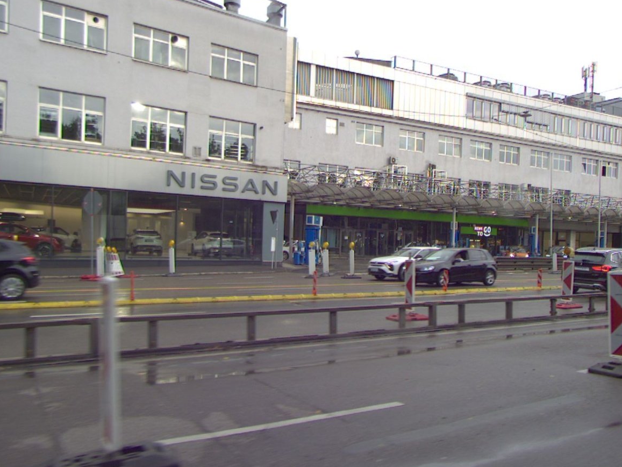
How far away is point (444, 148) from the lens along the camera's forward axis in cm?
5259

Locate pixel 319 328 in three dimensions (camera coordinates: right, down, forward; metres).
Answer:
(0.13, 1.53, 8.79)

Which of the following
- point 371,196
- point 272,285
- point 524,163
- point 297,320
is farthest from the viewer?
point 524,163

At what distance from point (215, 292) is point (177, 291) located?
970 mm

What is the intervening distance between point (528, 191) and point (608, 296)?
49.0 m

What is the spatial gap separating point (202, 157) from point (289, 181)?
8.03 metres

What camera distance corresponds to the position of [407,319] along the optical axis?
37.3 feet

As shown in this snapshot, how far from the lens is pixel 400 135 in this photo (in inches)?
1971

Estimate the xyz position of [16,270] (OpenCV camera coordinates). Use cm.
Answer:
(-692, 84, 1232)

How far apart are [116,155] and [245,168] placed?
7178 millimetres

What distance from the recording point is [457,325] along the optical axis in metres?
9.86

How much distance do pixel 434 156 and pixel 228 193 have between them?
2758 cm

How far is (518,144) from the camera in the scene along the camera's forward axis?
56678 millimetres

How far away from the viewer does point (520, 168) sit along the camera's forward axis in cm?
5701

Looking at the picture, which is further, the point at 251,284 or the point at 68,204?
the point at 68,204

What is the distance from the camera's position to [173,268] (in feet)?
80.0

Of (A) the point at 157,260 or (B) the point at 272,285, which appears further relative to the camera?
(A) the point at 157,260

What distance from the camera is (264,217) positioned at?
1225 inches

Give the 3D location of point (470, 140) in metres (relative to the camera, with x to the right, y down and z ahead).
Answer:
(16.00, -8.97, 53.79)

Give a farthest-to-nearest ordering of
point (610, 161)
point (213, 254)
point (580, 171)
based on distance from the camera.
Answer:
point (610, 161), point (580, 171), point (213, 254)

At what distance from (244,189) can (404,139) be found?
24.1 meters

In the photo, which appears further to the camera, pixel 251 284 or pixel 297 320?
pixel 251 284

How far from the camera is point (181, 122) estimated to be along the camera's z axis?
28232 millimetres
